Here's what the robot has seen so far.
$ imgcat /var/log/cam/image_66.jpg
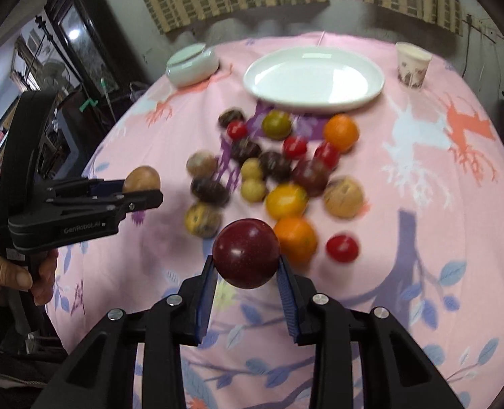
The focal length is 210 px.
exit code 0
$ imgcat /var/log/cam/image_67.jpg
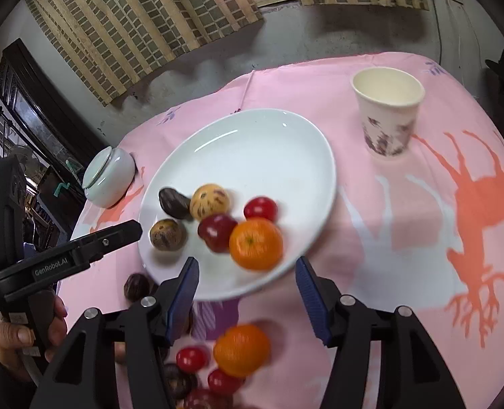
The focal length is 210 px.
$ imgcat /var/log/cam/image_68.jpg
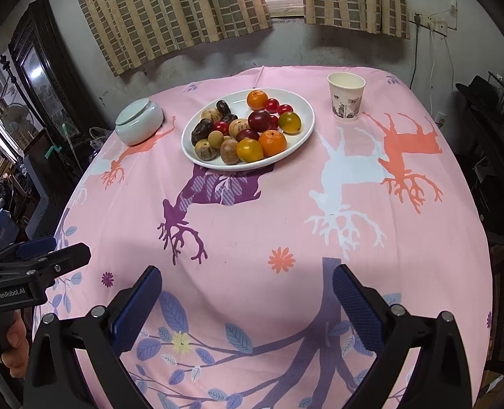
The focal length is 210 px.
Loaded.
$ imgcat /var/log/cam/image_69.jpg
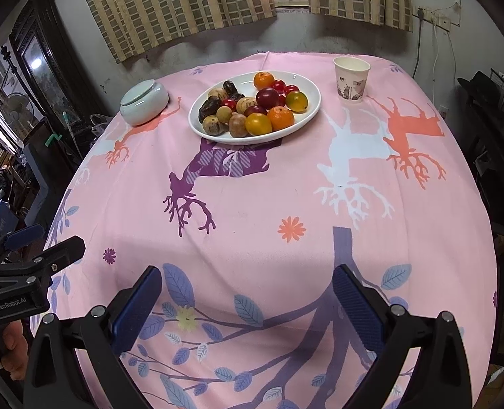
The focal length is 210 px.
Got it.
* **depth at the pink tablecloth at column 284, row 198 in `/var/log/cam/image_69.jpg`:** 0.271 m
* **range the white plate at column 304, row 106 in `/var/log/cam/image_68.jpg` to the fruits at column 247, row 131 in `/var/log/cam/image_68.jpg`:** 0.134 m
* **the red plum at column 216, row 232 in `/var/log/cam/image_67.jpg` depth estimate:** 0.183 m
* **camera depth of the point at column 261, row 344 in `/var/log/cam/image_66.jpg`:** 0.159 m
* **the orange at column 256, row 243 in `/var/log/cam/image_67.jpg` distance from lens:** 0.162 m
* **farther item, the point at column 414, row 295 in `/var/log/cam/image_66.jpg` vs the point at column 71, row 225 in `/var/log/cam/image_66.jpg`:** the point at column 414, row 295 in `/var/log/cam/image_66.jpg`
